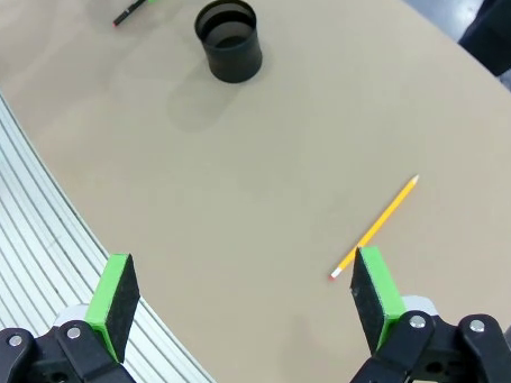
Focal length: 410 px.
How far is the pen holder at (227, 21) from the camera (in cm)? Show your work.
Actual span ≈ 12.0 cm
Edge pixels: (217, 0), (244, 80)
Span in the image = sqrt((244 - 217)^2 + (80 - 0)^2) = 84 px
Depth = focal length * actual span / span in the image = 410 * 12.0 / 84 = 58.6 cm
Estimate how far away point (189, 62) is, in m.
0.62
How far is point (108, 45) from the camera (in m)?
0.65
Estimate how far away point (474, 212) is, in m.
0.49
